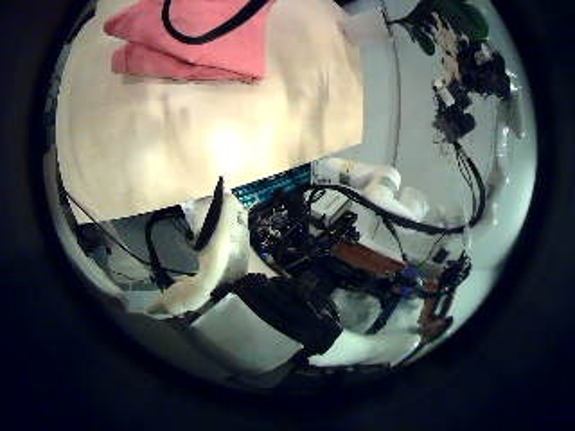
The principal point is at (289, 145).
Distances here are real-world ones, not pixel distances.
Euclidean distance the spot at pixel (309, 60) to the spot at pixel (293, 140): 27 cm
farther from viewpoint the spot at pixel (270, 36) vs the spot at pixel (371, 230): The spot at pixel (371, 230)
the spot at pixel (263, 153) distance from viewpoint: 35 cm
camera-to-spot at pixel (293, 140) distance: 41 cm
